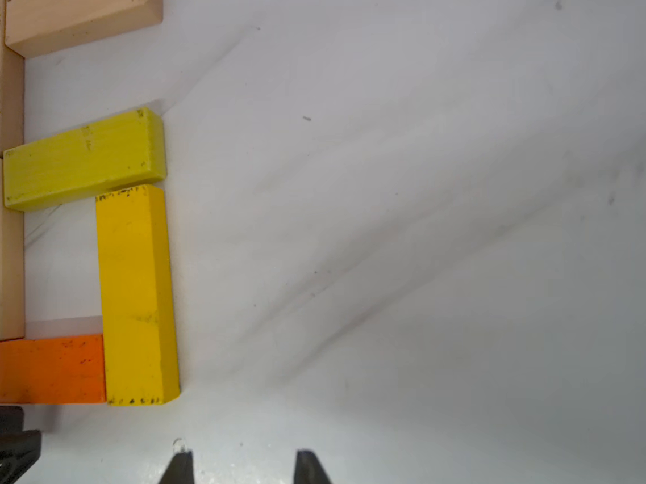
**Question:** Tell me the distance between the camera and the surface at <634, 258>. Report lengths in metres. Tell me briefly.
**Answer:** 0.147 m or so.

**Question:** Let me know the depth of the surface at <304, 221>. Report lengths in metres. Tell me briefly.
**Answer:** Estimated at 0.163 m.

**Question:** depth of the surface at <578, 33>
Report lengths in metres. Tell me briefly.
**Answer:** Roughly 0.158 m from the viewpoint.

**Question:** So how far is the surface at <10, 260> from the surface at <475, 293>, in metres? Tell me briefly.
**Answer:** About 0.217 m, straight-line.

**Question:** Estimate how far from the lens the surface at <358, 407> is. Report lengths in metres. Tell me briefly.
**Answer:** 0.152 m, roughly.

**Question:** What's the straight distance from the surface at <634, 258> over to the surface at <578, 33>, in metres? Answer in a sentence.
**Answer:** That's roughly 0.074 m.

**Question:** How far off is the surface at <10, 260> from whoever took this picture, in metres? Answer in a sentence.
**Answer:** The camera is 0.170 m from the surface at <10, 260>.

